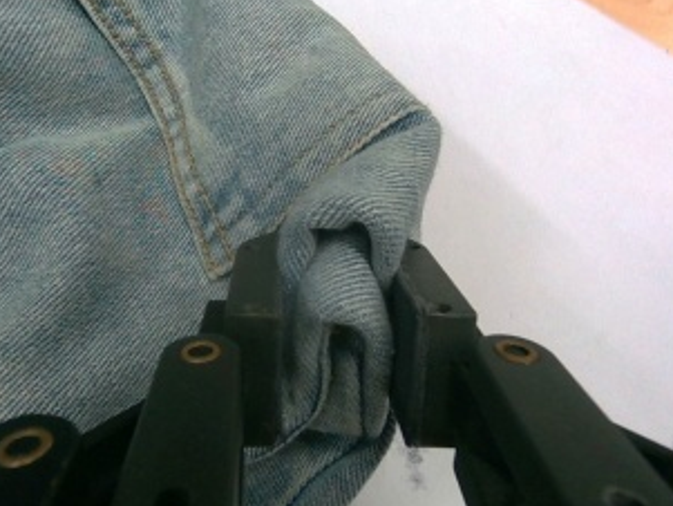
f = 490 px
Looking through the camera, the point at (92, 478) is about 5.9 centimeters away.
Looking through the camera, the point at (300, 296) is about 9.1 centimeters away.
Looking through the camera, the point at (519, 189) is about 21.7 centimeters away.
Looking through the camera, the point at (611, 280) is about 20.3 centimeters away.
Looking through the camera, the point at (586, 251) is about 20.8 centimeters away.
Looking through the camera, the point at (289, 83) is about 13.1 centimeters away.
